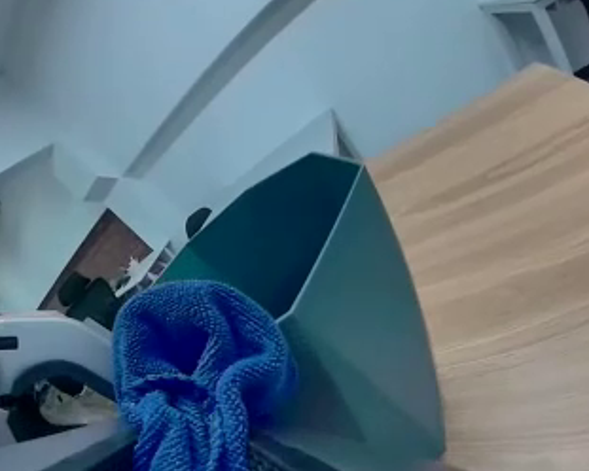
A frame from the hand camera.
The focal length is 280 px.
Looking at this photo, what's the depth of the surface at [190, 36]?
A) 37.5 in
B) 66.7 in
B
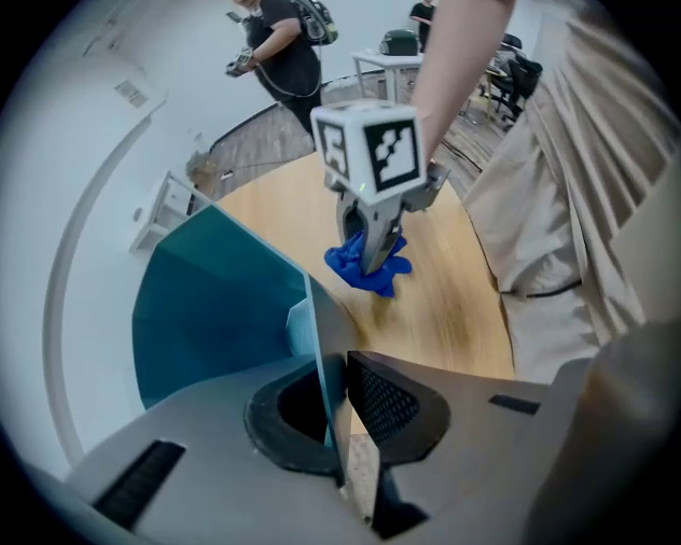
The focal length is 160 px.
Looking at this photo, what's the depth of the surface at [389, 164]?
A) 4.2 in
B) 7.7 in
A
